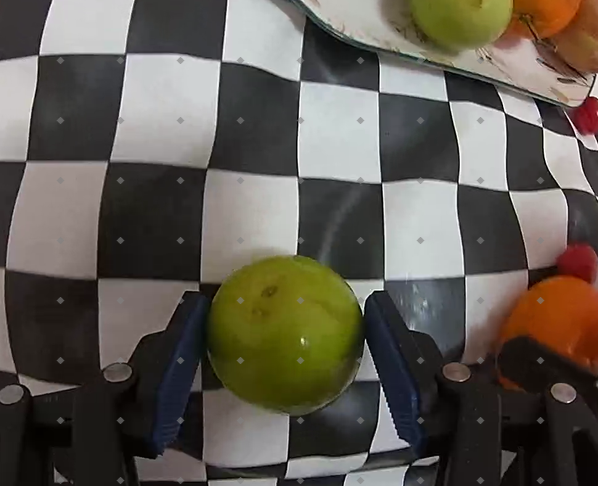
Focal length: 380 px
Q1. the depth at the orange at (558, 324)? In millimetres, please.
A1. 126

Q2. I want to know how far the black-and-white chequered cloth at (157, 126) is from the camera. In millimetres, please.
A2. 128

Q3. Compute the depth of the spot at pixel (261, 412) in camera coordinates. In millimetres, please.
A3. 142

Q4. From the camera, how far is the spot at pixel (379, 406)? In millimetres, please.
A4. 150

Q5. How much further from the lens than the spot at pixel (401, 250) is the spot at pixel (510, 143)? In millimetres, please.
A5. 26

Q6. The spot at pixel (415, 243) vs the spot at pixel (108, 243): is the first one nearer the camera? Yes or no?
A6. no

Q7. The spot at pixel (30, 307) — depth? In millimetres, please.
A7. 114

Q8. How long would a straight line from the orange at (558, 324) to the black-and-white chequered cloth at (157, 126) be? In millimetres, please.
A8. 176

